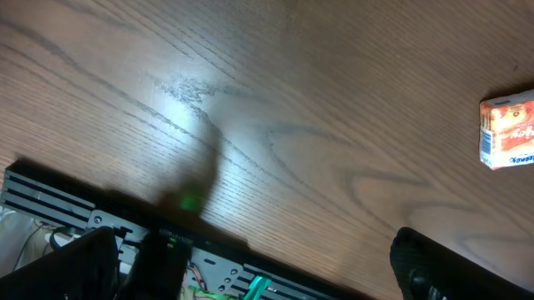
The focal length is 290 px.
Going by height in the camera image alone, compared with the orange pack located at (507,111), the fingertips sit lower.
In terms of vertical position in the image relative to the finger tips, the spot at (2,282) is further down.
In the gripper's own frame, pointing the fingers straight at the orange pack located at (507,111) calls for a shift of 24.8 centimetres to the right and 2.3 centimetres down.
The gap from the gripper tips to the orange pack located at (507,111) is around 31.4 centimetres.
